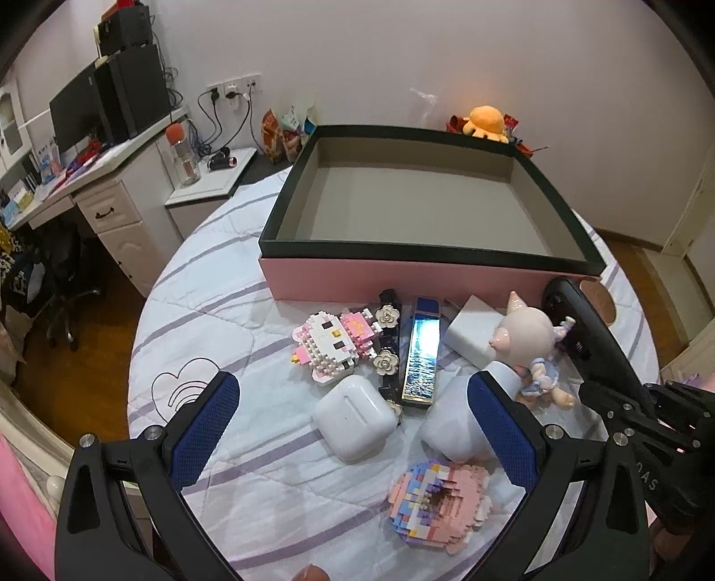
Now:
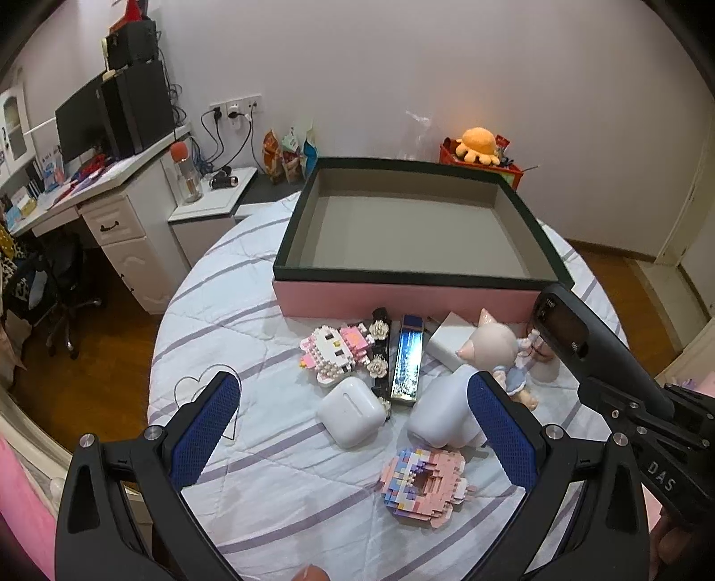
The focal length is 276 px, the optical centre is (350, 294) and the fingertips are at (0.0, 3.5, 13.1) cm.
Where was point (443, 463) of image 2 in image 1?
[464, 481]
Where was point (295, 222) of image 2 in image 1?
[289, 192]
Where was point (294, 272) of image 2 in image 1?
[285, 246]
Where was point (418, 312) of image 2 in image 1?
[434, 295]
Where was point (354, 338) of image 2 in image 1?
[357, 326]
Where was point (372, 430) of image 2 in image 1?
[378, 440]
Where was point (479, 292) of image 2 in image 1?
[504, 272]
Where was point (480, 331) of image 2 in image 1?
[512, 318]
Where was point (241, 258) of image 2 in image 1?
[229, 236]
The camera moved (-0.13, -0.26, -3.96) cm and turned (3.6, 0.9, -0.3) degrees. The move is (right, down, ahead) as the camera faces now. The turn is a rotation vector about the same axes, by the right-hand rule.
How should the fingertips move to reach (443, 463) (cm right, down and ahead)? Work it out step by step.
Match in image 1: (464, 481)
Lens distortion: too large to triangulate
Depth ≈ 14.8 cm
Right of the camera ≈ 6.1 cm
Down from the camera ≈ 11.1 cm
From the fingertips = (right, down, depth) - fingertips = (6.1, 11.1, 14.8) - (0.0, 3.5, 13.1) = (6.1, 7.6, 1.7) cm
If I closed now, would that point be between the fingertips? no
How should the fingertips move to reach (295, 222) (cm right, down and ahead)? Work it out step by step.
Match in image 1: (289, 192)
Lens distortion: too large to triangulate
Depth ≈ 27.4 cm
Right of the camera ≈ -5.7 cm
Down from the camera ≈ -7.4 cm
From the fingertips = (right, down, depth) - fingertips = (-5.7, -7.4, 27.4) - (0.0, 3.5, 13.1) = (-5.7, -10.9, 14.3) cm
If I closed now, would that point be between the fingertips? no
